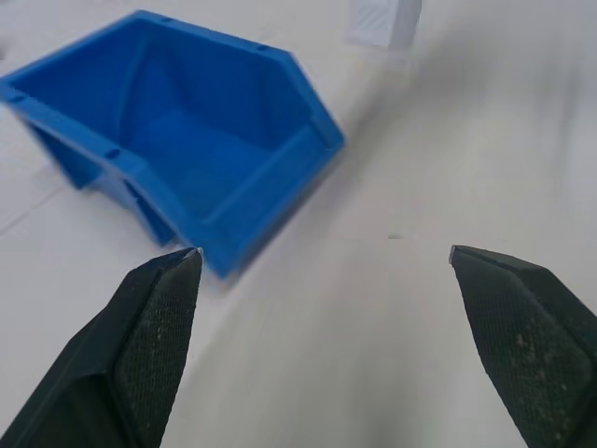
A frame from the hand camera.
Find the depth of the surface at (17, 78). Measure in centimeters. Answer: Depth: 22.5 centimeters.
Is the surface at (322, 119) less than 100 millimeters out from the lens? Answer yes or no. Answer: no
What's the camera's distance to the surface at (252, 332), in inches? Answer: Maybe 7.7 inches.
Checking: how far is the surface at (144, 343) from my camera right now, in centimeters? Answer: About 6.5 centimeters from the camera.
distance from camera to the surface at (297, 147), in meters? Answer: About 0.217 meters from the camera.
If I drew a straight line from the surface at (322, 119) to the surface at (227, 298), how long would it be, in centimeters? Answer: Just about 12.0 centimeters.
